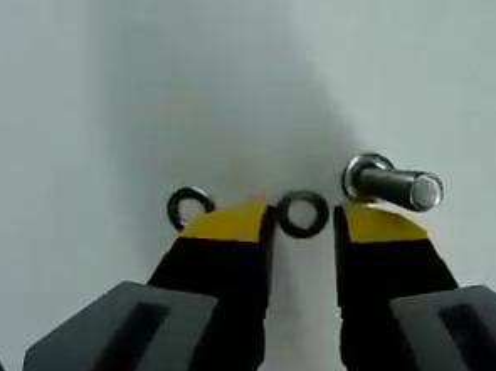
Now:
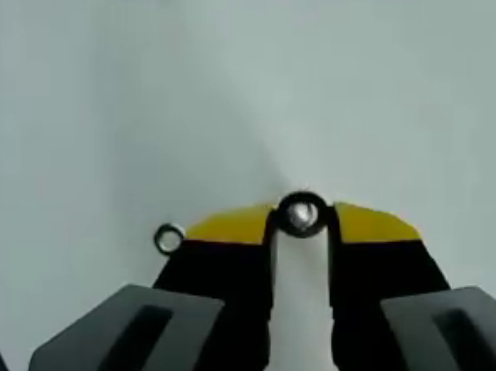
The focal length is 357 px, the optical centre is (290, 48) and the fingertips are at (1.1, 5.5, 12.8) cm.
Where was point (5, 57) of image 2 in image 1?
out of view
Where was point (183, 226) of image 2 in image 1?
[206, 192]
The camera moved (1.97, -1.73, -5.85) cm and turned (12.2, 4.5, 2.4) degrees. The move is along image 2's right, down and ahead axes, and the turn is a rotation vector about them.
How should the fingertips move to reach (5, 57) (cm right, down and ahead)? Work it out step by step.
In image 1: out of view, so can't triangulate
Estimated depth: about 20.5 cm
Right of the camera: about -21.4 cm
Down from the camera: about 0.7 cm
Offset = (right, down, depth) - fingertips = (-21.4, 0.7, 20.5) - (1.1, 5.5, 12.8) = (-22.5, -4.8, 7.7) cm
Between the fingers? no
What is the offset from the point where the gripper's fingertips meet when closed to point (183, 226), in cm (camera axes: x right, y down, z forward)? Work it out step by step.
In image 1: (206, 192)
Lens distortion: too large to triangulate
Estimated depth: about 16.8 cm
Right of the camera: about -5.7 cm
Down from the camera: about 9.6 cm
Offset = (right, down, depth) - fingertips = (-5.7, 9.6, 16.8) - (1.1, 5.5, 12.8) = (-6.8, 4.1, 4.0) cm
Between the fingers? no
